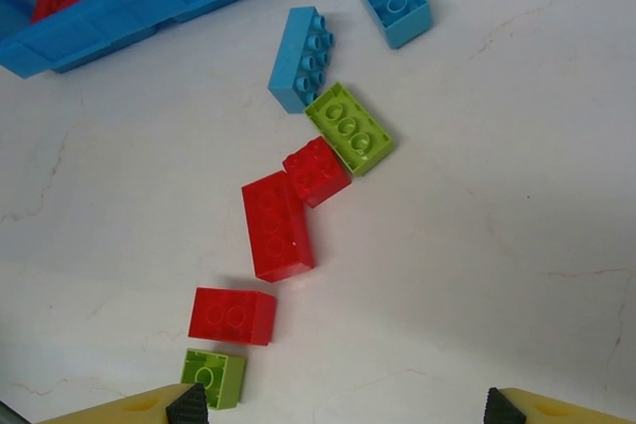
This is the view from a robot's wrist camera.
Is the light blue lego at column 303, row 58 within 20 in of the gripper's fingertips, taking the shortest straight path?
yes
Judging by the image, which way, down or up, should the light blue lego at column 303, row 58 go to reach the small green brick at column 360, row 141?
down
